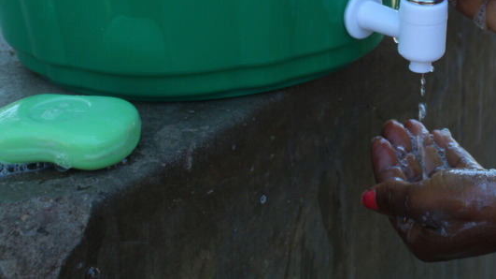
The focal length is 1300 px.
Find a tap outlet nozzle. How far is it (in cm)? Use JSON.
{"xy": [402, 25], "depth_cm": 75.4}
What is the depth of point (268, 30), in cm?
74.5
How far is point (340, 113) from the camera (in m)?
0.860
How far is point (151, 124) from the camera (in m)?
0.758
